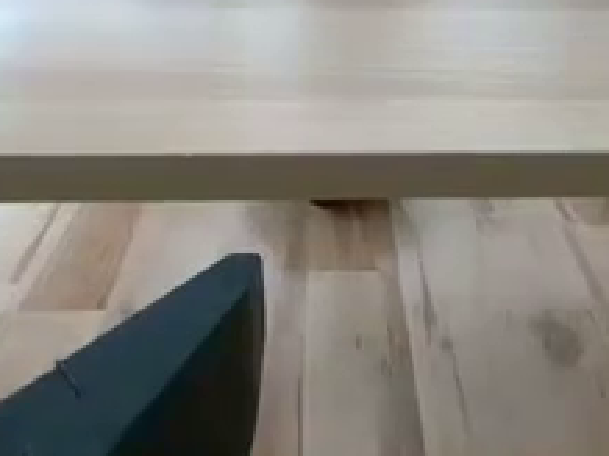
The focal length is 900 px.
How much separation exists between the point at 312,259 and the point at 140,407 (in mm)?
390

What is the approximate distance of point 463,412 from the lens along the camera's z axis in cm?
36.1

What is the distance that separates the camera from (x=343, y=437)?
35.2 cm

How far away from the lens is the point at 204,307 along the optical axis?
9.2cm

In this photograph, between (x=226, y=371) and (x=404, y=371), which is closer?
(x=226, y=371)

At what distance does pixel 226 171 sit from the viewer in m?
0.24

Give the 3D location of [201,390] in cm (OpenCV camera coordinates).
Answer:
(-0.9, 1.4, 8.1)

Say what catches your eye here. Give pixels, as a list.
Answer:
- board [223,59]

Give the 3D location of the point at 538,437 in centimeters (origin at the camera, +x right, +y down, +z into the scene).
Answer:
(9.0, 8.0, 34.6)

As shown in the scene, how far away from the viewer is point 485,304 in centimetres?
42.3

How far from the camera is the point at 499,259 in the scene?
45.4 cm

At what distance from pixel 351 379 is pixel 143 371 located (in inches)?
12.28

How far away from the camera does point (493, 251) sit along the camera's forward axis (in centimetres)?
45.9

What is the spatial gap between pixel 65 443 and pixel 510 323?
0.36 meters

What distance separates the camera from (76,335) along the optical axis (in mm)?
415

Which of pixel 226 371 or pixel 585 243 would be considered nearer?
pixel 226 371

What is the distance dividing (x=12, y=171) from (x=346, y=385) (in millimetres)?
185
